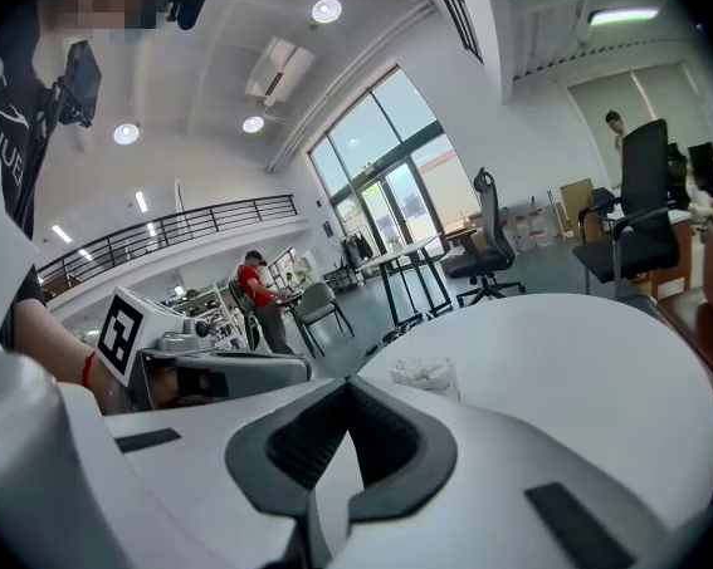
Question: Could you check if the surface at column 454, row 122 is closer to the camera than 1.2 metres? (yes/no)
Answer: No

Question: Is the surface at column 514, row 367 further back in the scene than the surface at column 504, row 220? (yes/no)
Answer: No

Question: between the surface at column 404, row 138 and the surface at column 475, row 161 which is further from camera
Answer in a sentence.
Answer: Seen from the camera, of the surface at column 404, row 138 and the surface at column 475, row 161 the further one is the surface at column 404, row 138.

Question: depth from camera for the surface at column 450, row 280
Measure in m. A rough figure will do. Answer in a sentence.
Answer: In this image, the depth of the surface at column 450, row 280 is roughly 2.7 metres.

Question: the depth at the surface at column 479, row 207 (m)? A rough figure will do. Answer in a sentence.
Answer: The depth of the surface at column 479, row 207 is 3.3 metres.

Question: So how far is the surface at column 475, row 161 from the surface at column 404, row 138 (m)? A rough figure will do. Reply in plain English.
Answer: Straight-line distance, the surface at column 475, row 161 to the surface at column 404, row 138: 1.7 metres.

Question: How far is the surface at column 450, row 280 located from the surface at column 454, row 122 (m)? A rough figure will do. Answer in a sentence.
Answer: Going straight from the surface at column 450, row 280 to the surface at column 454, row 122 covers 3.0 metres.

